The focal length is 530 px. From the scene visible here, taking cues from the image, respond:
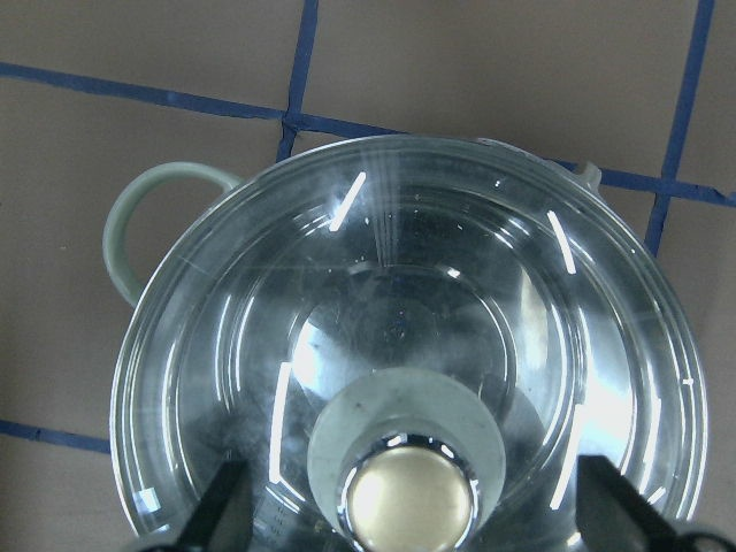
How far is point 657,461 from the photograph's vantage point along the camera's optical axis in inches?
8.46

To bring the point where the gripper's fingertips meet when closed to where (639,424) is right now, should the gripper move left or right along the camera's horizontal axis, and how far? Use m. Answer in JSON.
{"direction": "right", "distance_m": 0.098}

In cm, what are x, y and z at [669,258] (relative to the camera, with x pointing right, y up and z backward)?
(18.9, 0.9, -34.0)

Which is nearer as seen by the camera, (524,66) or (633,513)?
(633,513)

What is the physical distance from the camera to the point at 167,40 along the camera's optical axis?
334 millimetres

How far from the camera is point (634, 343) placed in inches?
8.39

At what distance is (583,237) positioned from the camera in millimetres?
208

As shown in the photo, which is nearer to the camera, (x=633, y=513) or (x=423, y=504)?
(x=633, y=513)

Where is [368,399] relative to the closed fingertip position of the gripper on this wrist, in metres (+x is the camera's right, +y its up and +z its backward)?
(-0.013, 0.017, -0.020)

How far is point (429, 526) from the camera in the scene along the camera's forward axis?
159 millimetres

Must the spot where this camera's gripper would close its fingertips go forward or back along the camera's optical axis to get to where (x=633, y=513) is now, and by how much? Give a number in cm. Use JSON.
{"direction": "back", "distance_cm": 4.6}

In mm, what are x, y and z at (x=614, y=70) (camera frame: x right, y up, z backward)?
(149, 125, -329)

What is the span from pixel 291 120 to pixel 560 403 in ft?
0.75

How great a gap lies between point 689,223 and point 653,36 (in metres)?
0.12

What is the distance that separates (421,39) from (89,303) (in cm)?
27.5

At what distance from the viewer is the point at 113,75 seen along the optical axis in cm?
33.7

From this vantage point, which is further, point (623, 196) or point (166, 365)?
point (623, 196)

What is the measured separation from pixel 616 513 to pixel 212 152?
0.990 ft

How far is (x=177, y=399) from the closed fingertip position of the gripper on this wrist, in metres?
0.11

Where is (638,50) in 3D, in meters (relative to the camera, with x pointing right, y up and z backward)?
(0.163, 0.138, -0.328)

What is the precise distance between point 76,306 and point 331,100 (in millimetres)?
216

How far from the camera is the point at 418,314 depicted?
0.794 feet

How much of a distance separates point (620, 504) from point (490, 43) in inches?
11.33

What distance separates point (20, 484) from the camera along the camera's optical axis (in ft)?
1.20

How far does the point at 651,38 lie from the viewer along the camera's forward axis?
0.33 m

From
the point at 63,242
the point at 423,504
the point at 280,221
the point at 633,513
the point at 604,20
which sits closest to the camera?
the point at 633,513

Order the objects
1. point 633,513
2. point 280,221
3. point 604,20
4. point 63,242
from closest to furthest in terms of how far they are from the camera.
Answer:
point 633,513, point 280,221, point 604,20, point 63,242
